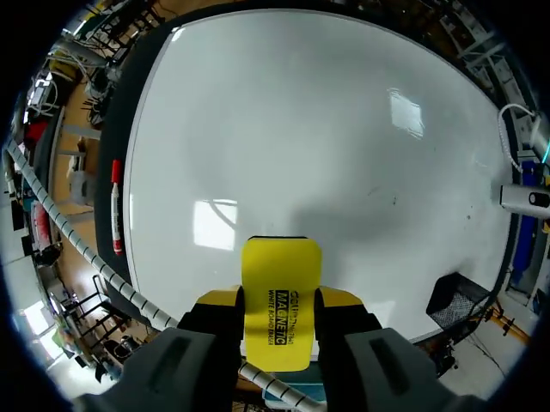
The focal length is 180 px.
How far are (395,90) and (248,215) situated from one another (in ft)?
0.849

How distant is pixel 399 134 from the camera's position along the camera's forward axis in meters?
0.177

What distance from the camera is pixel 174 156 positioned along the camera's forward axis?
0.636ft

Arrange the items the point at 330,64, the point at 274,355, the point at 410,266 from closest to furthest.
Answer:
the point at 274,355 → the point at 330,64 → the point at 410,266

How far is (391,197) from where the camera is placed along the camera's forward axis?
0.186 m

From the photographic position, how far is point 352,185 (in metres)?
0.187

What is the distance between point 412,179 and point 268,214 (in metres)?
0.184

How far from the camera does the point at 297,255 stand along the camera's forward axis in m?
0.101

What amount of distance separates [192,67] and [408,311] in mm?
498

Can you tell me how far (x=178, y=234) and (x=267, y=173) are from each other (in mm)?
136

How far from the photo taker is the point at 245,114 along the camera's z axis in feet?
0.607

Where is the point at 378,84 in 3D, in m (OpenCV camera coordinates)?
(0.131, -0.167, 0.170)

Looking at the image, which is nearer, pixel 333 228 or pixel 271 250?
pixel 271 250

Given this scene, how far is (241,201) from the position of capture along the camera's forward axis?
0.195 meters

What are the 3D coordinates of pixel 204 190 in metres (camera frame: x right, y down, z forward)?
(-0.087, -0.023, 0.196)

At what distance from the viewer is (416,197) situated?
18.3cm

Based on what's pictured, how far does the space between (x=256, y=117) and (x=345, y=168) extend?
0.376 ft

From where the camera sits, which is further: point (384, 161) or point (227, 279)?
point (227, 279)

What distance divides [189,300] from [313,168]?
0.790ft

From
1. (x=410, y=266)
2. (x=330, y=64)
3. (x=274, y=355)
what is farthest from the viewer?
(x=410, y=266)

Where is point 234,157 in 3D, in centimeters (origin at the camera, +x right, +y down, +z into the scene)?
(-5.0, -5.8, 19.1)

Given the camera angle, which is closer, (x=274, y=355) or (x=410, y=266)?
(x=274, y=355)

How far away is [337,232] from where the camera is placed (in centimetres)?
19.3
